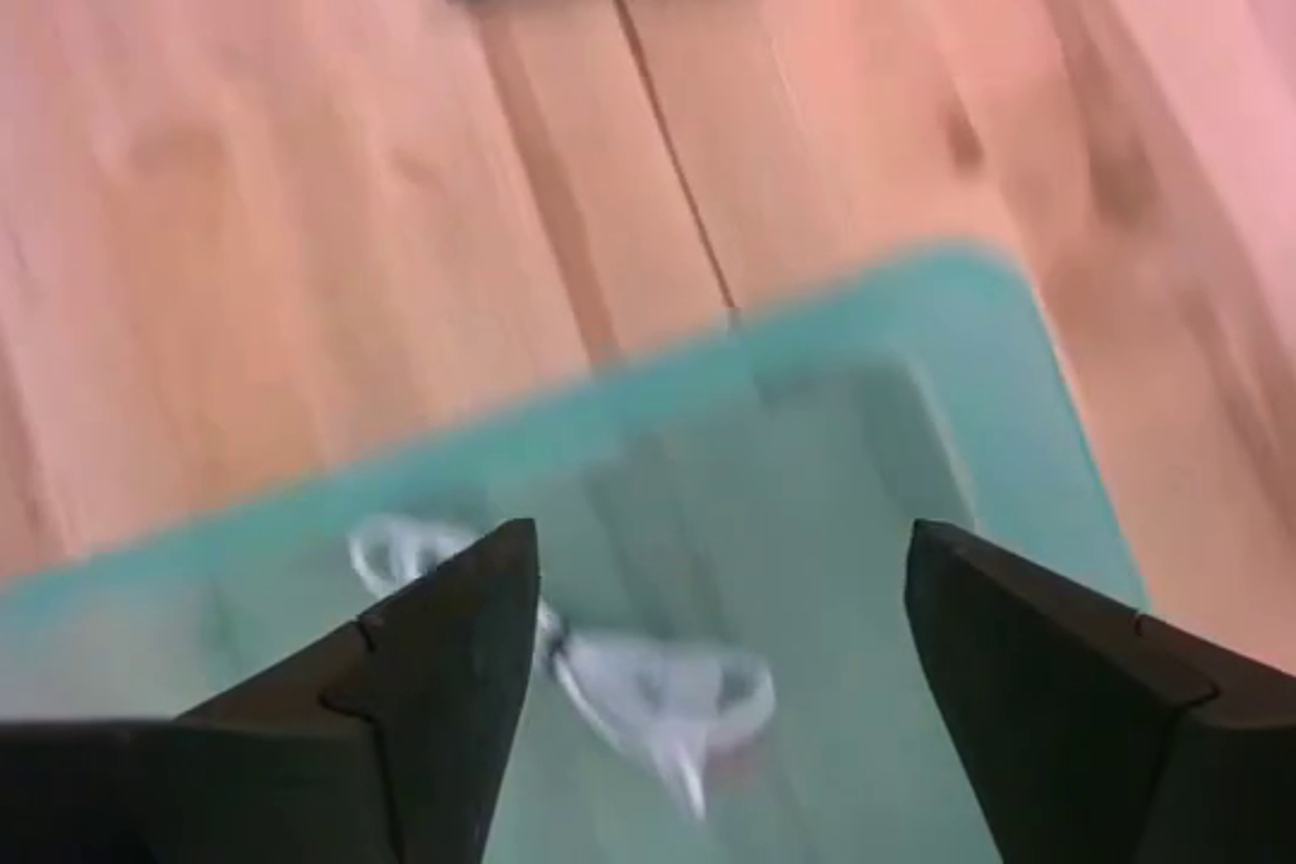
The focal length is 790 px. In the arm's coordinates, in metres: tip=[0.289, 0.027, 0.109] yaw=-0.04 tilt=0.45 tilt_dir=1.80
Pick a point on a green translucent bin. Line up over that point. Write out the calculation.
Green translucent bin: pixel (723, 476)
Going straight down, the gripper lands at: (752, 521)
Error right in the image ~ -0.008 m
Error up in the image ~ 0.013 m
Image right, in the arm's axes = (cos(yaw), sin(yaw)) = (cos(-0.04), sin(-0.04)) = (0.999, -0.040)
Image up, in the arm's axes = (-sin(yaw), cos(yaw)) = (0.040, 0.999)
Move = error right * image right + error up * image up = -0.008 * (0.999, -0.040) + 0.013 * (0.040, 0.999) = (-0.007, 0.013) m
New position = tip + move = (0.289, 0.027) + (-0.007, 0.013) = (0.282, 0.040) m
Length of the move = sqrt((-0.007)**2 + 0.013**2) = 0.015 m
Lined up before moving (within 0.02 m)? 0.015 < 0.02, so yes
